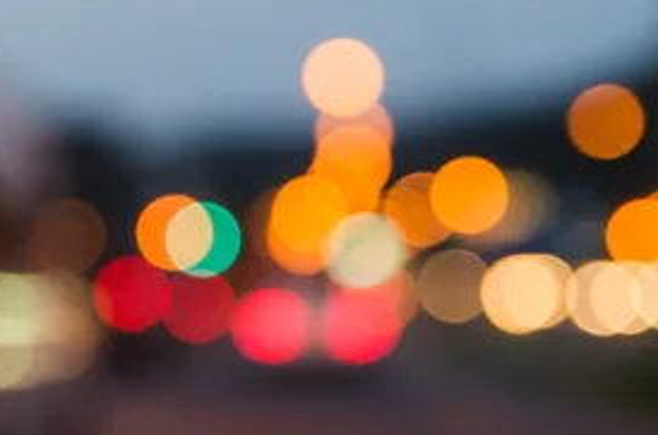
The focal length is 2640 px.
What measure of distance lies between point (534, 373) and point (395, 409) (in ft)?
33.0

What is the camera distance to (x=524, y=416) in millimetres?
28112

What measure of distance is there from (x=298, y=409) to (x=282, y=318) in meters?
4.22

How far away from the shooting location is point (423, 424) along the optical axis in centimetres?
2681

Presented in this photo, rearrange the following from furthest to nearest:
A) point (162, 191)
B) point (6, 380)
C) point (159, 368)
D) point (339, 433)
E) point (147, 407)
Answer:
1. point (162, 191)
2. point (159, 368)
3. point (147, 407)
4. point (339, 433)
5. point (6, 380)

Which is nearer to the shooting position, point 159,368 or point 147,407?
point 147,407

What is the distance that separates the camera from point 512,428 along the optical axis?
26.0m

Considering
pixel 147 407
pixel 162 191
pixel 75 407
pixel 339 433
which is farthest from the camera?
pixel 162 191

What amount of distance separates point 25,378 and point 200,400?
20338 mm

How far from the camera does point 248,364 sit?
36078mm

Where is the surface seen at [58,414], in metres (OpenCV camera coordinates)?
(-1.38, 1.01, 13.47)

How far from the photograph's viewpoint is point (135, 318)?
40.3m

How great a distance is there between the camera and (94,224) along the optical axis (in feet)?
126

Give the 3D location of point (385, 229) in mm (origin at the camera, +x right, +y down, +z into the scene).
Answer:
(1272, 270, 59918)

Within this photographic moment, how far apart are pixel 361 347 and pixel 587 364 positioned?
31.6 feet

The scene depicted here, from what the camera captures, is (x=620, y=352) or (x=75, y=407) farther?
(x=620, y=352)

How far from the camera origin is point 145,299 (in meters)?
40.6

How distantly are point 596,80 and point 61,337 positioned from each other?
181 ft

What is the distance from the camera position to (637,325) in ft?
211

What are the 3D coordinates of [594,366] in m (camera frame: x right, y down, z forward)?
(4.16, 2.33, 41.89)

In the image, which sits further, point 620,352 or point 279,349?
point 620,352

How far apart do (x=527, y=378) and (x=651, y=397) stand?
6.42 m

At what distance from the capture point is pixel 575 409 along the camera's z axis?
29.6m
